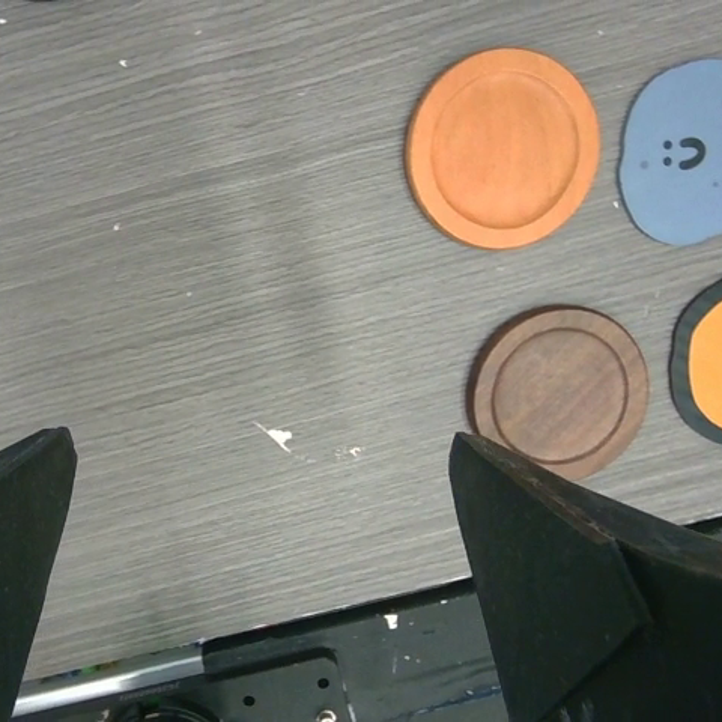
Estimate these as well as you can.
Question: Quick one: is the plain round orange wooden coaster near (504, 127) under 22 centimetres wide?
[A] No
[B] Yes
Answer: B

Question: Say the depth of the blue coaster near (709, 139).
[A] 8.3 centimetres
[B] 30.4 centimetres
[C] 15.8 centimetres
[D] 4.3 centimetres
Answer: B

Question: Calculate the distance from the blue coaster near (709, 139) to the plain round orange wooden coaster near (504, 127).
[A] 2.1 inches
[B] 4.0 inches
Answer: B

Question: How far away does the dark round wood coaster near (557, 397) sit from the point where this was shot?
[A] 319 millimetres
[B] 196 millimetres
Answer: A

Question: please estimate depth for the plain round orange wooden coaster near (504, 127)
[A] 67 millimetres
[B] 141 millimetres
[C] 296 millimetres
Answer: C

